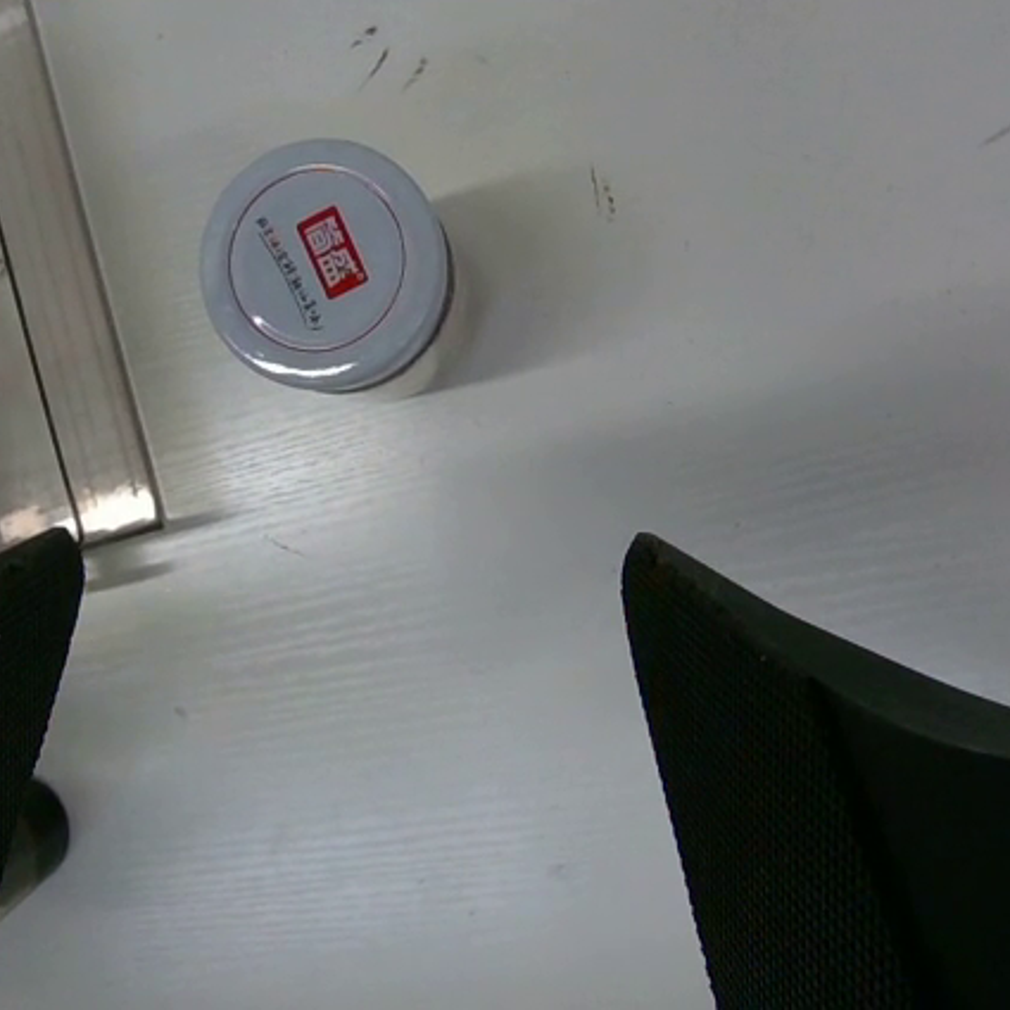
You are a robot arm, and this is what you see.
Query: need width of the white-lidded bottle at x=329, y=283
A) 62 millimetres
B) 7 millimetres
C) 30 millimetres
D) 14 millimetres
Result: A
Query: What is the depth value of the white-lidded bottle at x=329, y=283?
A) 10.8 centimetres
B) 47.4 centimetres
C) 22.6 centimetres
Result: C
